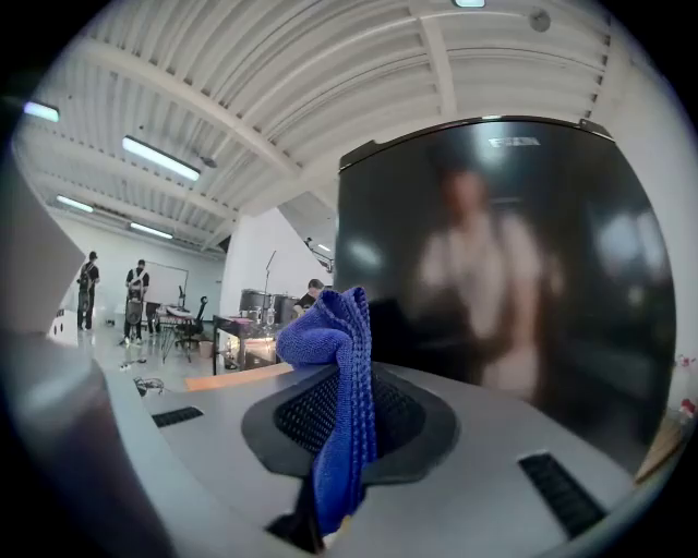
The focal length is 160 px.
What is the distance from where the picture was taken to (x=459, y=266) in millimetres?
107

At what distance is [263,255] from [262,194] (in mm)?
1311

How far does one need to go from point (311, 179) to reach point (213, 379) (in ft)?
7.345

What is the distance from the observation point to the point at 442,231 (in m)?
0.117

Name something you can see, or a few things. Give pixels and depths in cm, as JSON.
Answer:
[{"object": "cloth", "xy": [340, 392], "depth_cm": 8.6}]

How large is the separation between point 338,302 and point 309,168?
2403 millimetres

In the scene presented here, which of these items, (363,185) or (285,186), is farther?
(285,186)

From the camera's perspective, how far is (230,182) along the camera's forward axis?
6.640 feet

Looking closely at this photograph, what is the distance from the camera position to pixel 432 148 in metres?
0.129

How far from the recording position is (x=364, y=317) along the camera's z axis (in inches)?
4.05

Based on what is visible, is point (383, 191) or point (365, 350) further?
point (383, 191)

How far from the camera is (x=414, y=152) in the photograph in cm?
13.9

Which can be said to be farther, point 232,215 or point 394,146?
point 232,215

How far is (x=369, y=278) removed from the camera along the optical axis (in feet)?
0.477

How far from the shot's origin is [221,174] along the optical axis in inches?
72.01

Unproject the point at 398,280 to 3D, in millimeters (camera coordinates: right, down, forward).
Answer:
(36, 0, 130)

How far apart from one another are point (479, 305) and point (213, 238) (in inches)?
196.42

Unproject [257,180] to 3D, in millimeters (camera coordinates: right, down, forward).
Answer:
(-1485, -1557, 2100)
